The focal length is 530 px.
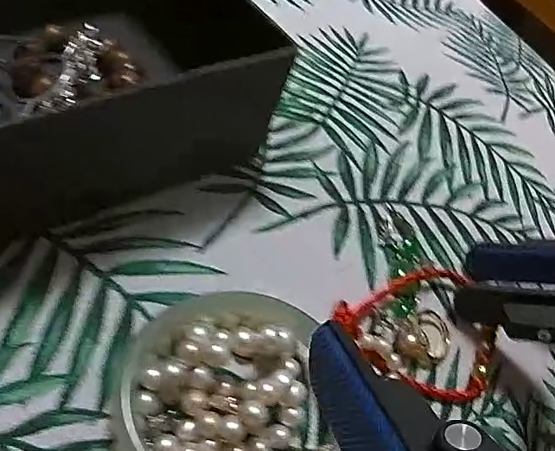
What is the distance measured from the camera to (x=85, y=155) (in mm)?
147

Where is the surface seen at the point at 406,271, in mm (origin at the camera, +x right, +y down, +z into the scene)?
(52, 18, 208)

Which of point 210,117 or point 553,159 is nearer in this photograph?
point 210,117

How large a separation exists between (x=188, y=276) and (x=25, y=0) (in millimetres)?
152

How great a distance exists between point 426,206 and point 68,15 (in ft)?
0.632

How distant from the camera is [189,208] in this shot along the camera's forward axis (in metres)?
0.193

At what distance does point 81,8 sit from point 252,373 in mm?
194

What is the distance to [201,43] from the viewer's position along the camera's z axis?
0.213 meters

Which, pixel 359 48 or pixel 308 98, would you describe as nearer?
pixel 308 98

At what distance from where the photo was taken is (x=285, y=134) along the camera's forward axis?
23.2 centimetres

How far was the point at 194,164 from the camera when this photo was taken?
190 mm

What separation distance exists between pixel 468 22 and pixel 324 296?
282mm

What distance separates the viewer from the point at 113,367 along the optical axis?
0.150m

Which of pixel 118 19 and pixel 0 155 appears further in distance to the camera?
pixel 118 19

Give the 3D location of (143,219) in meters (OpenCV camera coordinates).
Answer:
(-0.047, -0.002, 0.184)

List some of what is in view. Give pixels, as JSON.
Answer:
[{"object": "brown bead bracelet", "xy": [115, 66]}, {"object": "red cord bracelet", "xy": [417, 339]}, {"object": "pale jade bangle", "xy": [229, 415]}]

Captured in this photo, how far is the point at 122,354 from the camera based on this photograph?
0.505ft

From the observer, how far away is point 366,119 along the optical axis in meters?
0.256
